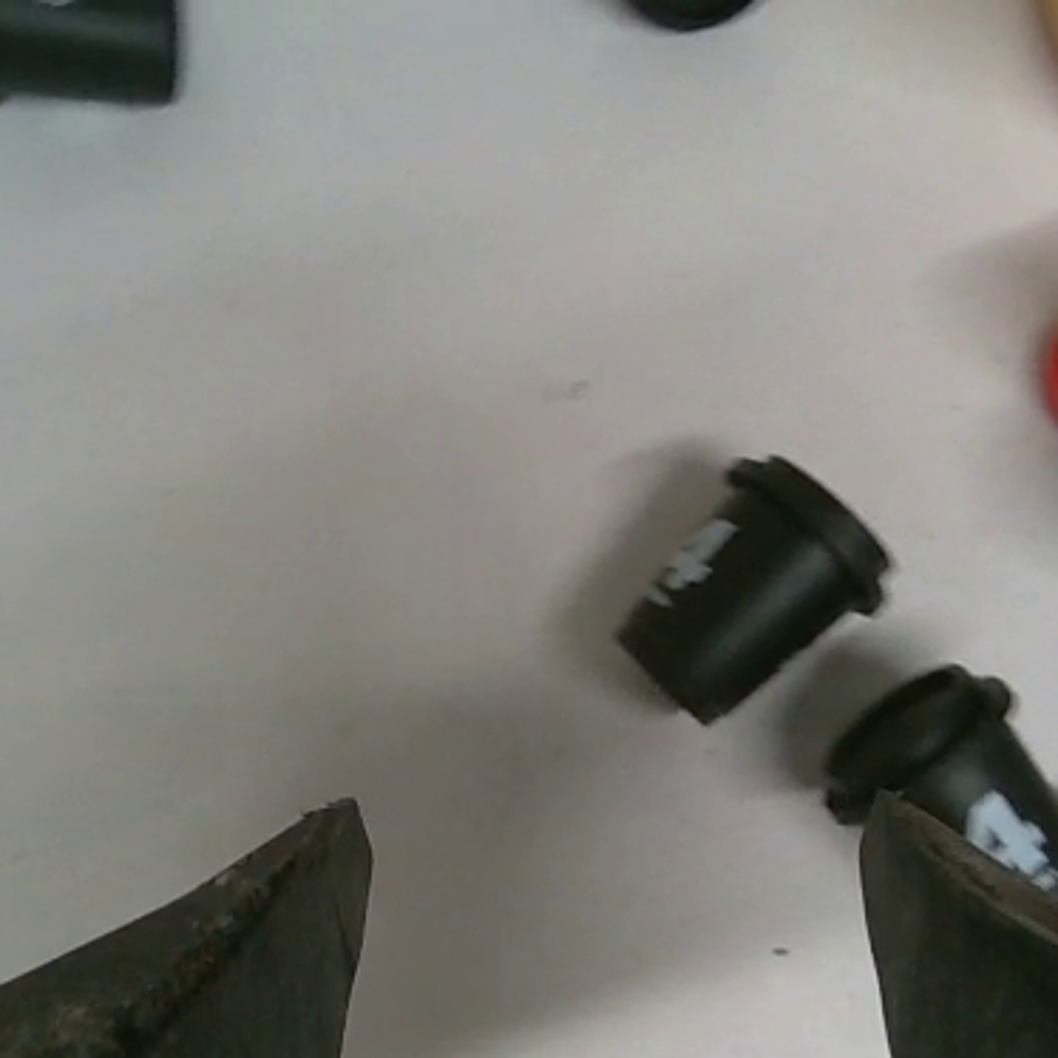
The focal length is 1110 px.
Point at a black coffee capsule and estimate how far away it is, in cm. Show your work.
Location: (784, 560)
Endpoints: (658, 684), (839, 503)
Size in pixels = sqrt((839 - 658)^2 + (684 - 503)^2) = 256 px
Physical size: about 4.2 cm
Depth = focal length * physical size / size in pixels = 1110 * 4.2 / 256 = 18.2 cm
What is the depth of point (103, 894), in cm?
20.0
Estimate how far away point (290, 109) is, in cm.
23.0
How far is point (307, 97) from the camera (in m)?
0.23
